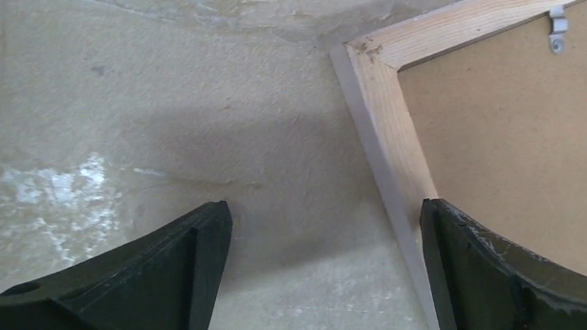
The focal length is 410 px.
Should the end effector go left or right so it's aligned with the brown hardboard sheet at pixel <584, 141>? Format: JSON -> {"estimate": "right"}
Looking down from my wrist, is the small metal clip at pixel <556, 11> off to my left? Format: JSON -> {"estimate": false}
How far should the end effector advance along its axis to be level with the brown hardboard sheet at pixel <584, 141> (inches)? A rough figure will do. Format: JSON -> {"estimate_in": 2}
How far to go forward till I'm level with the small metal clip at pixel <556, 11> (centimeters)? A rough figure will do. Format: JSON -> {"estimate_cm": 9}
